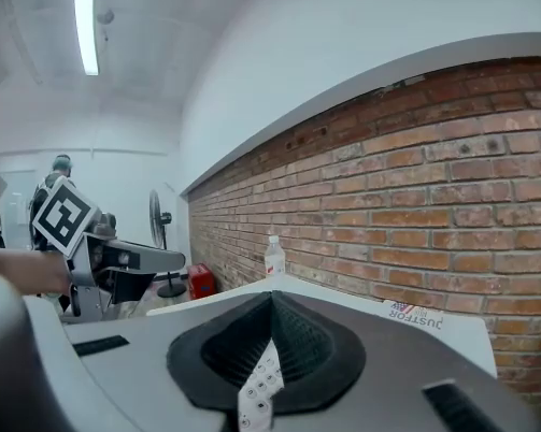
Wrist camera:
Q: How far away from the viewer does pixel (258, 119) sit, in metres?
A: I'd estimate 0.688 metres.
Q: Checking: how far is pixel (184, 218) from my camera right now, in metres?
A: Around 2.561 metres.
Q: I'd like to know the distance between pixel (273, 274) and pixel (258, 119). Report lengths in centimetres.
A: Around 66.6 centimetres.
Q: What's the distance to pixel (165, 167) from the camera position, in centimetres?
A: Depth: 242.1 centimetres.
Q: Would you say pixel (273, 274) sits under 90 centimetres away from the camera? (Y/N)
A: Y
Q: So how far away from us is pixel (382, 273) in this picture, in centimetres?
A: That's 44.4 centimetres.
